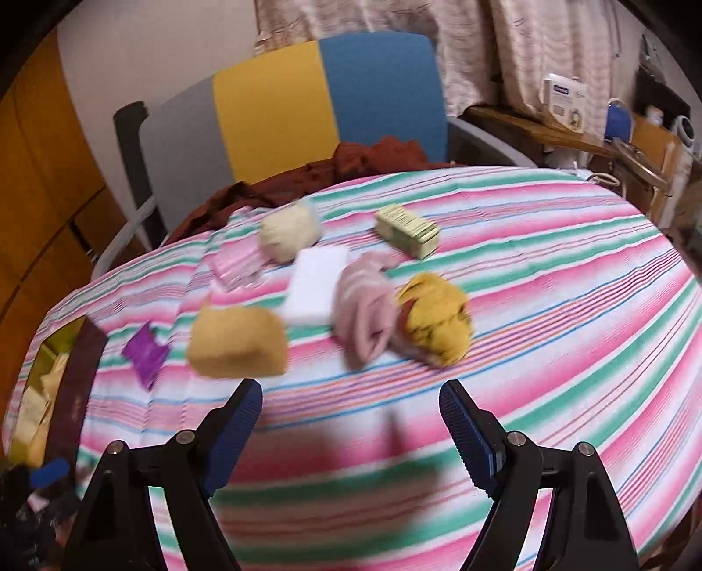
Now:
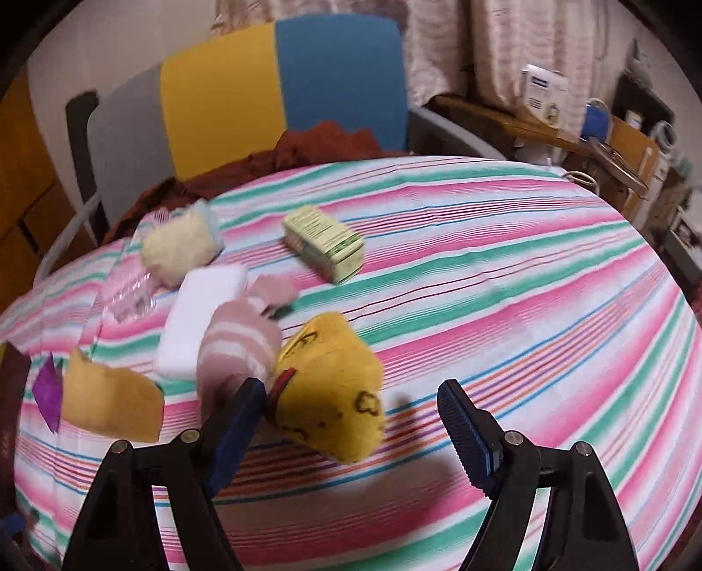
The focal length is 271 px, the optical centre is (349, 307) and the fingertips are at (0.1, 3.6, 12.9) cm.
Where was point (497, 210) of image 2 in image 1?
[531, 209]
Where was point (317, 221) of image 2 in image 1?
[404, 215]
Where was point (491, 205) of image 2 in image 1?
[526, 205]
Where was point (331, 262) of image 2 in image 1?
[418, 243]
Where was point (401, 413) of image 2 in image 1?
[475, 340]
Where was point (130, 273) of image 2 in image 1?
[244, 250]
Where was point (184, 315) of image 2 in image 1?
[308, 278]
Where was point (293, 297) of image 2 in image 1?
[395, 266]
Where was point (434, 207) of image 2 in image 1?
[483, 207]
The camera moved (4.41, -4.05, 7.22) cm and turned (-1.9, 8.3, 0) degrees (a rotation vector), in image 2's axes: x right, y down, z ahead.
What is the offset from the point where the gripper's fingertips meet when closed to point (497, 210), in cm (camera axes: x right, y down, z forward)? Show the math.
Same point in image 1: (531, 209)
Lens distortion: too large to triangulate
Estimated depth ≈ 26.4 cm
Right of the camera ≈ 17.1 cm
Down from the camera ≈ -11.2 cm
From the fingertips = (right, down, depth) − fingertips = (17.1, -11.2, 26.4) − (0.1, 3.6, 12.9) = (17.0, -14.8, 13.5) cm
Is that point where the fingertips would close? no
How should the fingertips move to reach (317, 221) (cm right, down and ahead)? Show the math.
Same point in image 1: (404, 215)
Lens distortion: too large to triangulate
Estimated depth ≈ 20.8 cm
Right of the camera ≈ -2.5 cm
Down from the camera ≈ -6.9 cm
From the fingertips = (right, down, depth) − fingertips = (-2.5, -6.9, 20.8) − (0.1, 3.6, 12.9) = (-2.6, -10.5, 7.9) cm
Is that point where the fingertips would close? no
